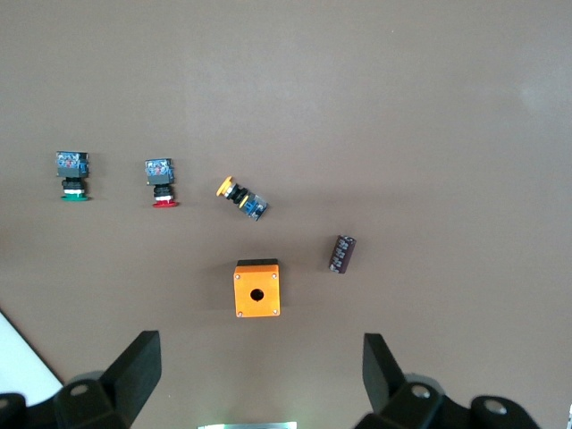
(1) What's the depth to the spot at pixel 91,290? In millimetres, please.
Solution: approx. 615 mm
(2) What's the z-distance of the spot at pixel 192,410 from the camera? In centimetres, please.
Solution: approx. 68.3 cm
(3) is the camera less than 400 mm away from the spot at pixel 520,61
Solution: no
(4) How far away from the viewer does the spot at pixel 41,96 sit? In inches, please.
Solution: approx. 21.1 in
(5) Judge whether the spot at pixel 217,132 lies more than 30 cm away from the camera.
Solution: yes
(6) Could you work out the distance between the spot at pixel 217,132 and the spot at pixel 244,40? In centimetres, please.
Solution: approx. 14.6 cm
